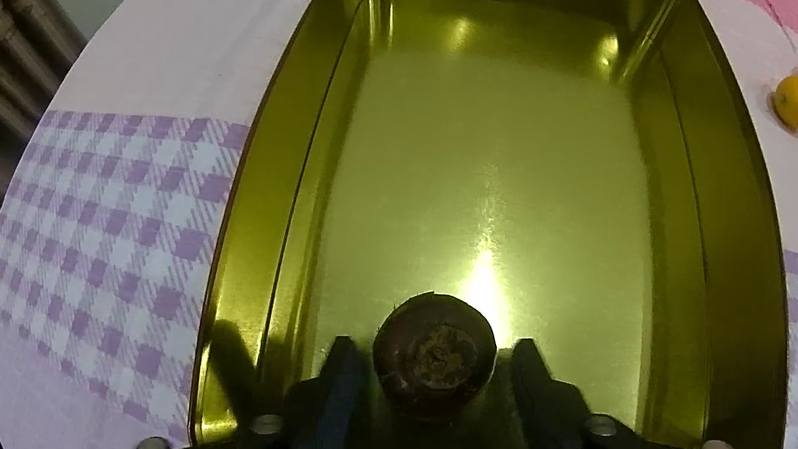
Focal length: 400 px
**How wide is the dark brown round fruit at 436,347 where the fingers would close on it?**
About 3.4 cm, judging by the image.

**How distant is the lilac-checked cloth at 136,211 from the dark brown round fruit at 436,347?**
~14.9 cm

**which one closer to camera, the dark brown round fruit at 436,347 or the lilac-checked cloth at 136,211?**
The dark brown round fruit is the nearer one.

